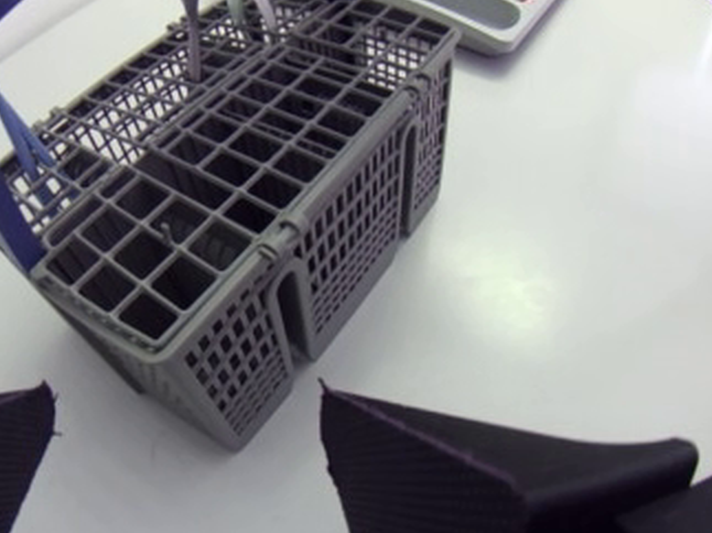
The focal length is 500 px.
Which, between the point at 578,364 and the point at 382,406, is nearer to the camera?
the point at 382,406

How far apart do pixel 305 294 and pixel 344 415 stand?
10.5 cm

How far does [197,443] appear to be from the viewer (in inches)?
9.21

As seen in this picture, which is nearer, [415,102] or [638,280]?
[415,102]

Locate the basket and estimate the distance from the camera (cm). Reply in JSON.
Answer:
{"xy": [252, 201], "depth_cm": 17.1}

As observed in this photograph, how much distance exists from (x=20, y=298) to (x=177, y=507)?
7.40 inches

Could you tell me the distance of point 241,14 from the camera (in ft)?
0.75

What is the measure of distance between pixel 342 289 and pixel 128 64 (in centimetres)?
15.9

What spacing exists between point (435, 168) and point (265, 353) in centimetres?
16.3

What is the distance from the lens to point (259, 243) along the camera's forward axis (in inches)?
6.16

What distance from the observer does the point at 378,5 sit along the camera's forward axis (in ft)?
0.79

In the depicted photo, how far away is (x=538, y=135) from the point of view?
0.37 m

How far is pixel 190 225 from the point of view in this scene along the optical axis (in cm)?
17.1

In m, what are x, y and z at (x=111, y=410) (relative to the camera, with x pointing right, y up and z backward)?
(-0.130, -0.081, -0.242)

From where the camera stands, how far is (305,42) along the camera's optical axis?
228 millimetres

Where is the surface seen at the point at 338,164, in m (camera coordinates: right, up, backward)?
(-0.005, 0.036, -0.177)

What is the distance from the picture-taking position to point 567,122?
37.8 centimetres

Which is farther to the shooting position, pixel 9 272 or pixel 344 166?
pixel 9 272
